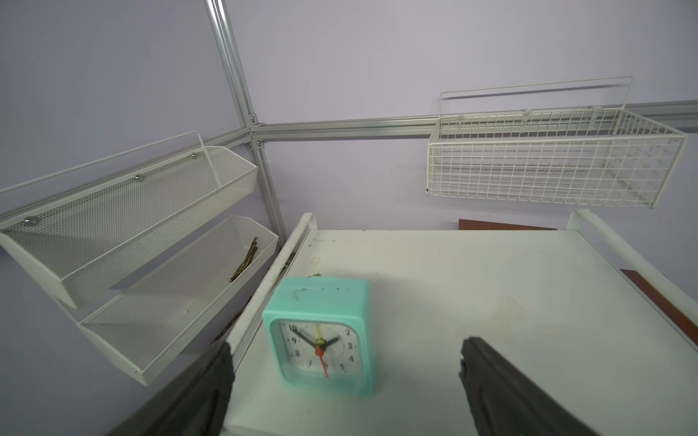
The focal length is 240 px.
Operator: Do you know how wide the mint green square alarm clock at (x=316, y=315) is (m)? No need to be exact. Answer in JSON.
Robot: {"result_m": 0.06}
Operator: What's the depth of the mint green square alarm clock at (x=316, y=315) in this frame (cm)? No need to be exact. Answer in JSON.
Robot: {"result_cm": 13}
